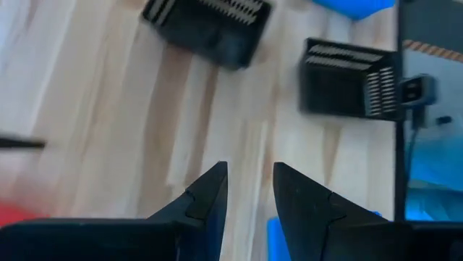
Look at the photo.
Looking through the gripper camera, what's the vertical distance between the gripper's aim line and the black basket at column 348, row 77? 8 mm up
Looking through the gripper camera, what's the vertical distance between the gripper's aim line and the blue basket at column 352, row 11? 117 mm up
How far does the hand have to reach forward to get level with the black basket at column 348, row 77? 319 mm
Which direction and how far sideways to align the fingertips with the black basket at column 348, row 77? 189 mm right
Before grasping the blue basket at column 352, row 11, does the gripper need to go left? nope
